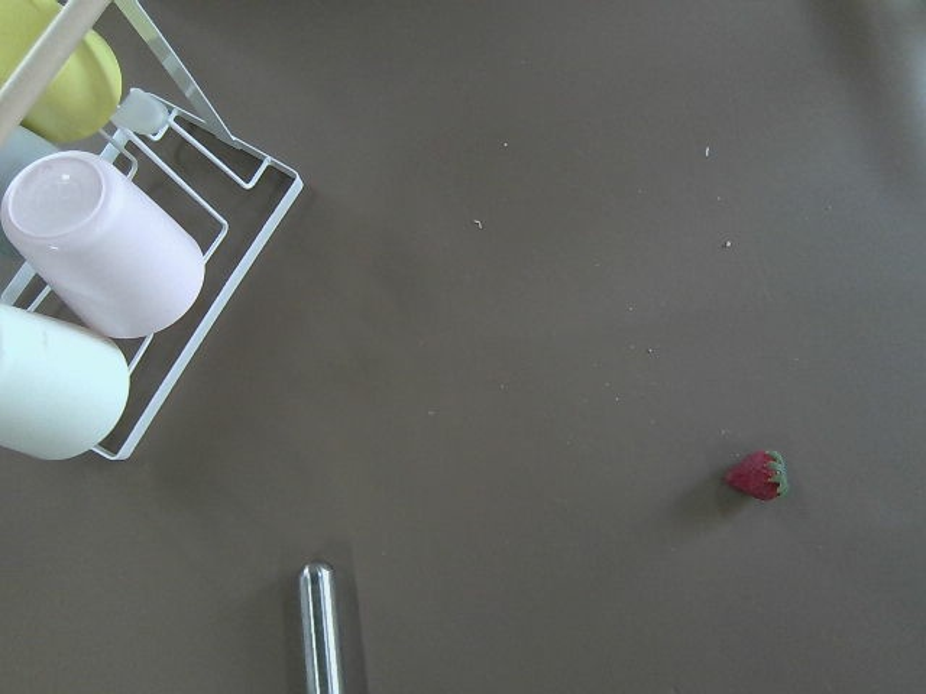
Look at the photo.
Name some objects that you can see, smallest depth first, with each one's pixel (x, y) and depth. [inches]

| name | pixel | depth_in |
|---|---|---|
| silver metal rod | [54, 46] | 11.7 |
| light pink cup | [120, 262] | 12.9 |
| white cup | [64, 385] | 12.9 |
| silver metal rod | [319, 616] | 16.4 |
| red strawberry | [760, 474] | 16.6 |
| white dish rack | [156, 363] | 18.1 |

